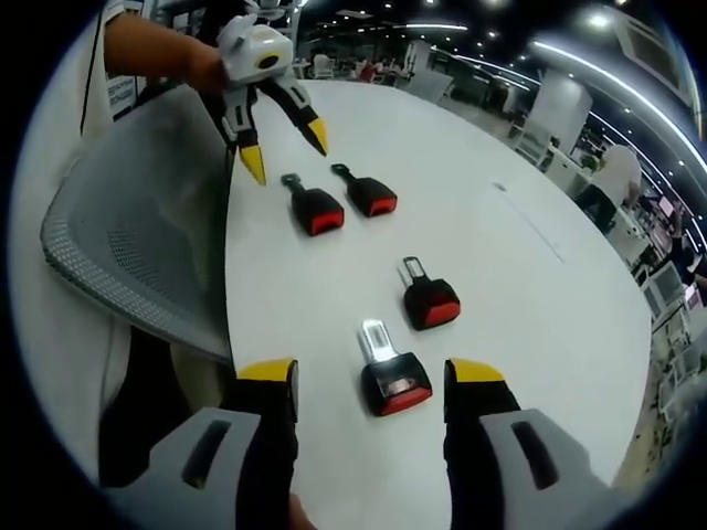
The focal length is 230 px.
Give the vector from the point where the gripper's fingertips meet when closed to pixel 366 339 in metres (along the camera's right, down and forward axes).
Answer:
(0.002, 0.011, 0.095)

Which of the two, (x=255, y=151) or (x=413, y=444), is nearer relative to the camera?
(x=413, y=444)

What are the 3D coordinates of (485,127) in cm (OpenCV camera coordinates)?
(268.4, -294.0, 384.0)

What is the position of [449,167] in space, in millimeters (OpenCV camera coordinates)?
(228, -250, 532)

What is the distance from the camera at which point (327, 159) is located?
1.443 feet

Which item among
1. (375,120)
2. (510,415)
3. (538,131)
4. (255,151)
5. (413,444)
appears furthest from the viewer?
(538,131)

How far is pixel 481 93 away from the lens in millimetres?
3924

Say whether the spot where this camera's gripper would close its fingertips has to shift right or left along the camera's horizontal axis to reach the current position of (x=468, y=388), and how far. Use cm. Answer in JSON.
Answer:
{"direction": "right", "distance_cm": 4.0}

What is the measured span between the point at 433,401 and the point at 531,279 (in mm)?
295

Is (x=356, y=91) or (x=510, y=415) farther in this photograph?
(x=356, y=91)

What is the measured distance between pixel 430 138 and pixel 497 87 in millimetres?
5644

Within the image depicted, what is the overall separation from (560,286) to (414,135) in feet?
1.937

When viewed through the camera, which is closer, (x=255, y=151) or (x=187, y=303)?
(x=187, y=303)

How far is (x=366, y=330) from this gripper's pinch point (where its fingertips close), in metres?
0.100

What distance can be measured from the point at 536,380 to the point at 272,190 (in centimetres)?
47.7

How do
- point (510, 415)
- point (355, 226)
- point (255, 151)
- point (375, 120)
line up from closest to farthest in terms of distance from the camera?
1. point (510, 415)
2. point (255, 151)
3. point (355, 226)
4. point (375, 120)

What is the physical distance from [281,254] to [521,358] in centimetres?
33.1

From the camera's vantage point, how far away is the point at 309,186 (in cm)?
36.8

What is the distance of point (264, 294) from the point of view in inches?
9.07

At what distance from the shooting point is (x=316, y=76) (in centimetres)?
346.8

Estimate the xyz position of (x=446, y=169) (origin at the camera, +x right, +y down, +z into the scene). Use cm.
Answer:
(21.6, -23.8, 52.0)

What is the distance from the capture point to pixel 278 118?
60.0cm

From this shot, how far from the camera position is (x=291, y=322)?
21.6 cm

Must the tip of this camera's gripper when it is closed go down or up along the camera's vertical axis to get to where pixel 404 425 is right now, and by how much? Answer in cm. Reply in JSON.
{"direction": "down", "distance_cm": 8.0}

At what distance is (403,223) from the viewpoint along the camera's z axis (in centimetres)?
35.1

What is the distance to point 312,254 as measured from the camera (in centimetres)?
27.8

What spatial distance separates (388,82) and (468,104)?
2179 millimetres
